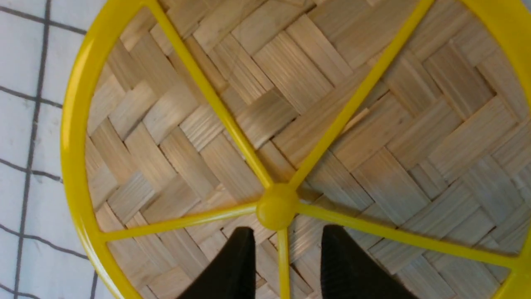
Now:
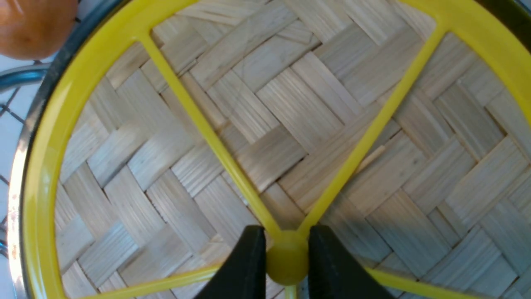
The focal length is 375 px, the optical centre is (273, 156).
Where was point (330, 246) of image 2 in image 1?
on the gripper
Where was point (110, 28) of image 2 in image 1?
out of view
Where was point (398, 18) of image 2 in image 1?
out of view
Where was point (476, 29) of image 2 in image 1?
out of view
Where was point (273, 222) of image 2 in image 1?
moved
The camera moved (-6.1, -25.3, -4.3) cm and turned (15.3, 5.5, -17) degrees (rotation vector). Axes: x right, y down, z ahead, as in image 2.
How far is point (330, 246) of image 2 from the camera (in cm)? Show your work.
In image 1: it moves with the camera, so can't triangulate
Depth by eye ≈ 9.8 cm
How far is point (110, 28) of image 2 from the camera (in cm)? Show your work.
In image 1: out of view, so can't triangulate
Depth by eye ≈ 16.1 cm
